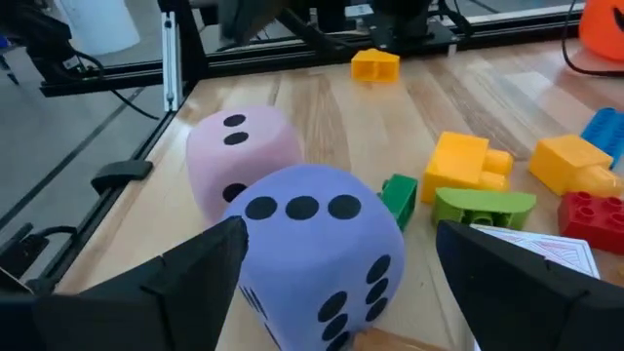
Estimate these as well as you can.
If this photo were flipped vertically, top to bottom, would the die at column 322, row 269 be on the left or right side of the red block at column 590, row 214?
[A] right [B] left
B
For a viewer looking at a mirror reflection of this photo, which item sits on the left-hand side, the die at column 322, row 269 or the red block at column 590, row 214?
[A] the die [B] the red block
B
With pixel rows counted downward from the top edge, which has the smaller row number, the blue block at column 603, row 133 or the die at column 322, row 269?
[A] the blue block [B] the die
A
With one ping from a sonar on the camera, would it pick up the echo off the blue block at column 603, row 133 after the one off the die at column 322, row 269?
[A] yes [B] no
A
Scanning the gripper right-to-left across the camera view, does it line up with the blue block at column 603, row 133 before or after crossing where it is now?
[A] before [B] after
A
